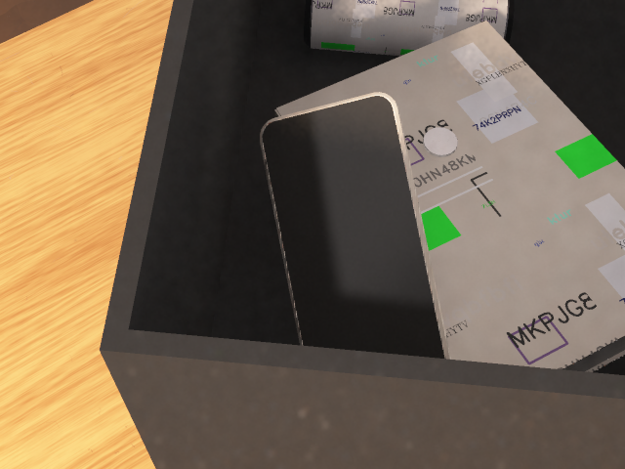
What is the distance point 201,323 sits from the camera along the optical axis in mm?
499

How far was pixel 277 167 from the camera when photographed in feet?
1.520

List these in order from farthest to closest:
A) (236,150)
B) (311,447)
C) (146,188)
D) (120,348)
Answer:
1. (236,150)
2. (311,447)
3. (146,188)
4. (120,348)

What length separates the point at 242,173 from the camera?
1.969 ft

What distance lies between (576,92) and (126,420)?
36.6 centimetres

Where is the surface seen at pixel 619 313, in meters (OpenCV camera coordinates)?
(0.150, 0.038, 0.458)

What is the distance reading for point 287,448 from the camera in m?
0.394

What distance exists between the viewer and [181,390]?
339 mm

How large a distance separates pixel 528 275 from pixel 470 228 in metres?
0.040

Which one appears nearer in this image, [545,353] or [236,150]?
[545,353]

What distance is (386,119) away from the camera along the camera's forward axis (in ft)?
1.475

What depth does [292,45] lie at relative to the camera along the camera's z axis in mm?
651

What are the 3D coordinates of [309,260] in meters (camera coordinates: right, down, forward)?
(-0.002, 0.013, 0.458)

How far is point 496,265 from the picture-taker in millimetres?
476

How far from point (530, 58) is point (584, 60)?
0.123 feet

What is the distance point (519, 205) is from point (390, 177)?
8.7 centimetres

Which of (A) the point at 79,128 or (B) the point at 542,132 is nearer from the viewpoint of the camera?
(B) the point at 542,132
